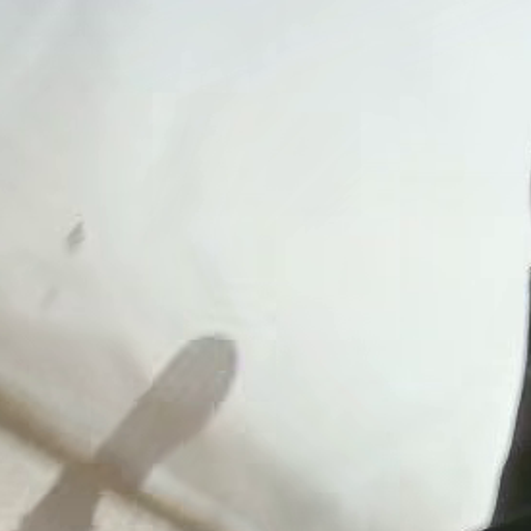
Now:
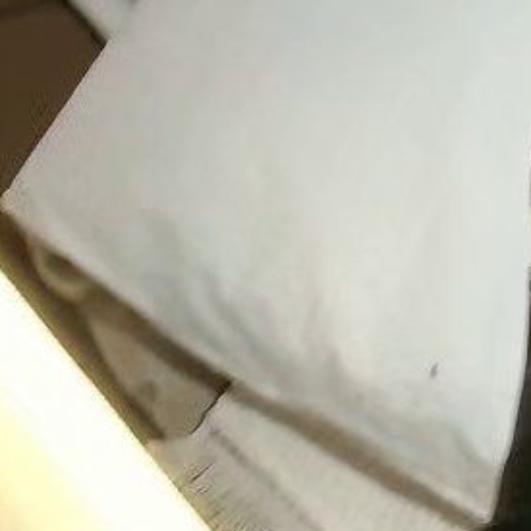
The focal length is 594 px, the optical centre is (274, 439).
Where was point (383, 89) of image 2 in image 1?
out of view
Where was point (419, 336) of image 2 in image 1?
[43, 179]
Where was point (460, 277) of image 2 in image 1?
[107, 88]
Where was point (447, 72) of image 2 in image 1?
out of view
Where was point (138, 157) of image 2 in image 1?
out of view
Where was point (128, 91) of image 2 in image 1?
out of view
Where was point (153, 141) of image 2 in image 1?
out of view
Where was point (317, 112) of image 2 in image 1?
out of view
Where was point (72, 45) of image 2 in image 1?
out of view
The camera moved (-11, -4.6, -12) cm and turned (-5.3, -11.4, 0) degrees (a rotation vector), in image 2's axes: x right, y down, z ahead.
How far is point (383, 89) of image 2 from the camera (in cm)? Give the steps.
In image 1: out of view, so can't triangulate
Estimated depth ≈ 31.2 cm
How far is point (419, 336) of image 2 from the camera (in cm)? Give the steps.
In image 1: (43, 179)
Lens distortion: small
Corrected for the turn = (43, 179) rotated by (5.3, 11.4, 0) degrees = (164, 127)
Disparity in x = 164 - 419 = -255 px
Pixels from centre = 164 - 274 = -110 px
Depth = (focal length * move right - pixels from centre * move ahead) / disparity = (594 * (-11) - (-110) * (-12)) / (-255) = (-6534 - 1320) / (-255) = -7854 / (-255) = 30.8 cm
